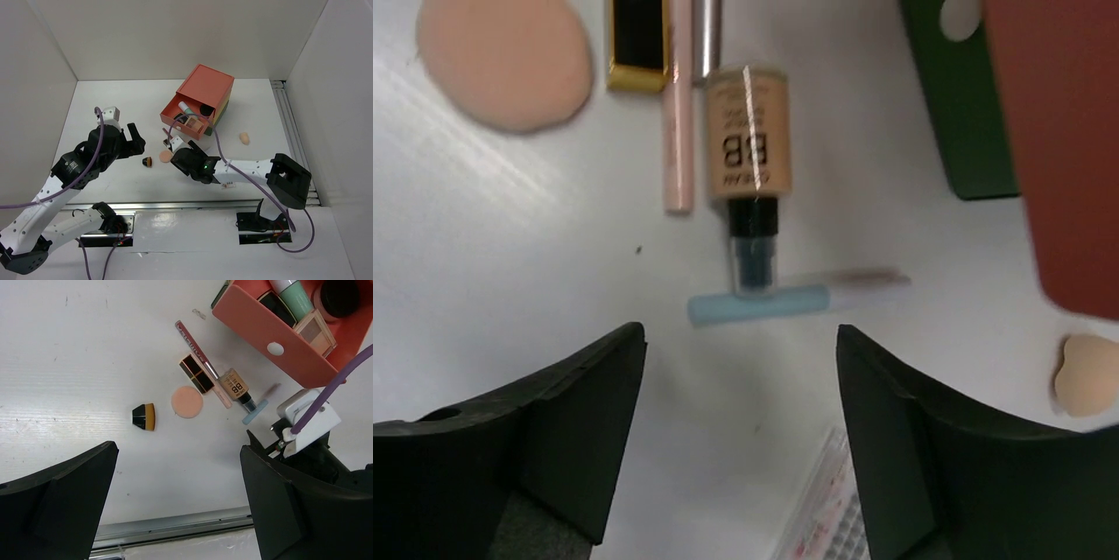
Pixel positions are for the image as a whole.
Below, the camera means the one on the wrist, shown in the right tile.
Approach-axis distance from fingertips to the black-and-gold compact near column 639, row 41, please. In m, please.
0.102 m
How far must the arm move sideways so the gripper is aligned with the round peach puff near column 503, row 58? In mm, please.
Left 89 mm
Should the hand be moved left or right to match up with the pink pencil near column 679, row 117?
Left
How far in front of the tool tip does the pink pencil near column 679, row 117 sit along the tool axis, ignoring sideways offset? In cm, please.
9.7 cm
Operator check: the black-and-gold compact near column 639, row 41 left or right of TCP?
Left
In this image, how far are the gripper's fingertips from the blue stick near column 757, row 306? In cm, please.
6.7 cm
